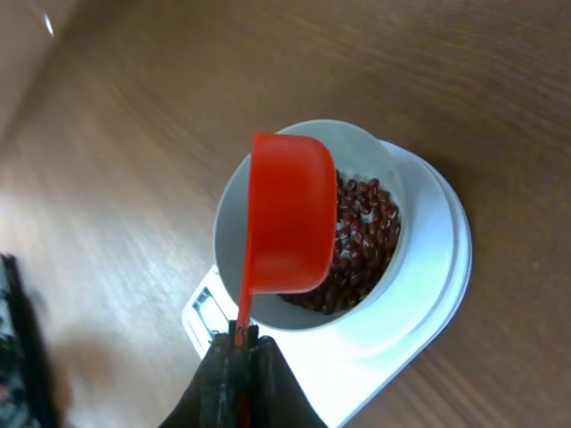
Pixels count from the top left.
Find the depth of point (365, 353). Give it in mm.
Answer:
226 millimetres
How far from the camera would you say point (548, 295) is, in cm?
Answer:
22.0 centimetres
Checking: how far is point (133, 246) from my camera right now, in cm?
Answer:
42.9 centimetres
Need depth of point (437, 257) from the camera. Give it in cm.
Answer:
21.7 centimetres
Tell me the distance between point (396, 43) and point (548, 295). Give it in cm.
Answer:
21.3 centimetres
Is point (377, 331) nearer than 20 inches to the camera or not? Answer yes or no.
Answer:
yes
